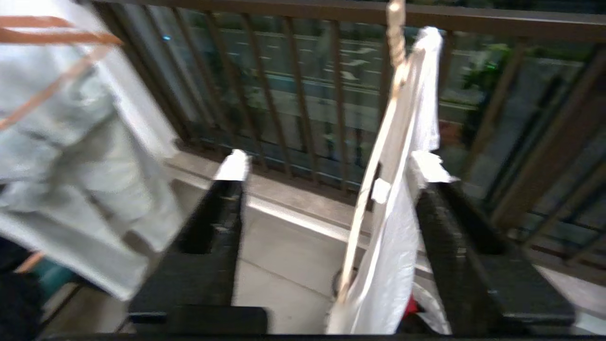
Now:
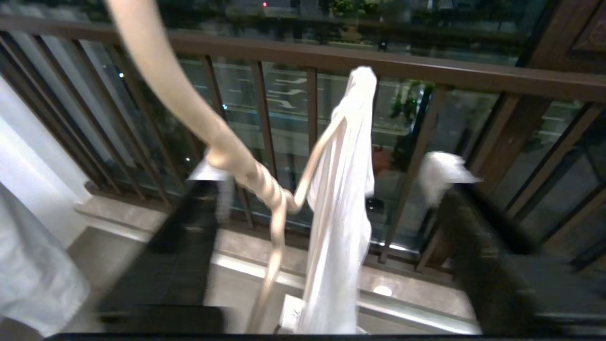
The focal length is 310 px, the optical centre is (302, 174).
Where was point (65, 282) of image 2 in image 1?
[162, 218]
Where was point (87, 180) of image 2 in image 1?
[176, 137]
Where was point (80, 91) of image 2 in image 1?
[177, 57]
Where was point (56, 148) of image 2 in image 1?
[153, 108]
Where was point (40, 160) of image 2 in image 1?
[141, 118]
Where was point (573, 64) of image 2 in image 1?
out of view
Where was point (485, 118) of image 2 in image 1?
[567, 86]
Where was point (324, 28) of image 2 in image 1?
out of view
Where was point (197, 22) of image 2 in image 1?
out of view
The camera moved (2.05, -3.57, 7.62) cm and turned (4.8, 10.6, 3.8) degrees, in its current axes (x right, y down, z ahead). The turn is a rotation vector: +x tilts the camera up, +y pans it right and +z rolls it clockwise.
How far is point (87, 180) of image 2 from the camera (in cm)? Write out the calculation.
Match in image 1: (176, 137)
Lens distortion: small
With the camera's turn undone = (176, 137) rotated by (-4.8, -10.6, -3.8) degrees = (102, 172)
Disparity in x = 102 − 87 = 15 px
Pixels from centre = 102 − 302 = -200 px
Depth = (focal length × move right − pixels from centre × move ahead) / disparity = (310 × 2.05 − (-200) × 7.62) / 15 = (635.5 − (-1524)) / 15 = 2159.5 / 15 = 144.0 cm
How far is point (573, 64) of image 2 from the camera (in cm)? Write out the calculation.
Match in image 1: out of view, so can't triangulate
Depth by eye ≈ 49.4 cm
